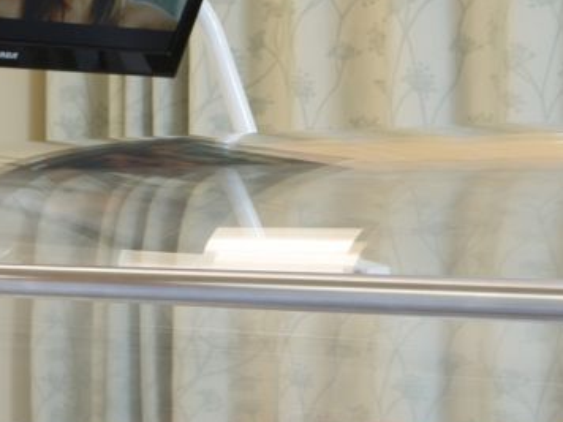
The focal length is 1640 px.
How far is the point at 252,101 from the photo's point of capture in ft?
9.52

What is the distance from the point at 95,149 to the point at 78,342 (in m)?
0.28

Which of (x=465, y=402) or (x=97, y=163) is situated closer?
(x=465, y=402)

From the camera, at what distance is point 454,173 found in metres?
1.24

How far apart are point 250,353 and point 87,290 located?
0.14 metres

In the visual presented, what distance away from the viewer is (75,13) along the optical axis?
160cm

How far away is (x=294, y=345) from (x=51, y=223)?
259 millimetres

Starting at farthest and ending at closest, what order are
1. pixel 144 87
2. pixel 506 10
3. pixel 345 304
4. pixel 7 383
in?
pixel 144 87 > pixel 506 10 > pixel 7 383 > pixel 345 304

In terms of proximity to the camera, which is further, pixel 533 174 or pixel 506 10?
pixel 506 10

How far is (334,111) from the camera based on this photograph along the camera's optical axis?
110 inches

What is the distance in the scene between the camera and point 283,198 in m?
1.25

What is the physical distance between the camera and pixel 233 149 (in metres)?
1.45

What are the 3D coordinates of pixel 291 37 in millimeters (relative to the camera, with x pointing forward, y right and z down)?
(2793, 17, -295)

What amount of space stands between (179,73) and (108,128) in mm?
208

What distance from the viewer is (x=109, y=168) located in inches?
55.3

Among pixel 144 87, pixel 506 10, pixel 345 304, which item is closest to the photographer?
pixel 345 304

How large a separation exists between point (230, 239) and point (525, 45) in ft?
4.63

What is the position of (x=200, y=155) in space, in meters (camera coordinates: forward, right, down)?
(1.43, -0.07, -0.05)

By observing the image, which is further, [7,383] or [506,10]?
[506,10]

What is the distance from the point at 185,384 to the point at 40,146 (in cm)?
41

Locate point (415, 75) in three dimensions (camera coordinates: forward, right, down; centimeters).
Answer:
(264, 21, -22)

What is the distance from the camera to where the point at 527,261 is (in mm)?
1075

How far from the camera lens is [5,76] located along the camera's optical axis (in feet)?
10.5
